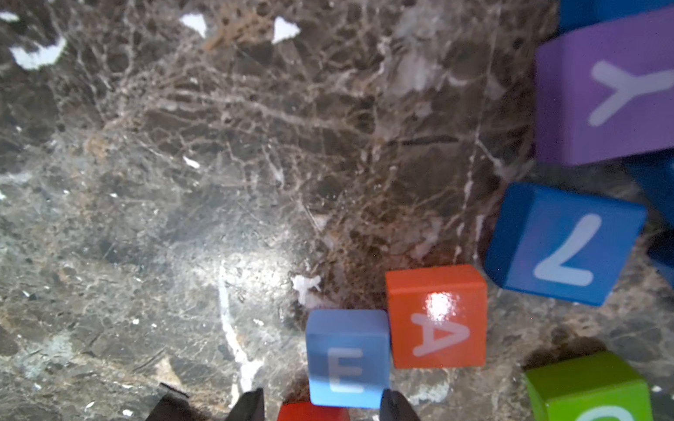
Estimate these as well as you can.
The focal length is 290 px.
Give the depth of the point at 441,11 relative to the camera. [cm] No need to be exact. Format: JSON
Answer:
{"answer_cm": 9}
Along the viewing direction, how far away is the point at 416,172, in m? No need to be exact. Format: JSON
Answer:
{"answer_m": 0.10}
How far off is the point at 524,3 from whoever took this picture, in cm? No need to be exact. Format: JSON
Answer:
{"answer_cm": 9}
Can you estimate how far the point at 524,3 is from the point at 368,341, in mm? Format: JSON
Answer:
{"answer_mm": 104}
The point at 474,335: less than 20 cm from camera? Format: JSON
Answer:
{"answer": true}
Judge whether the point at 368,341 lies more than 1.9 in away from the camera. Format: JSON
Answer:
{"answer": true}
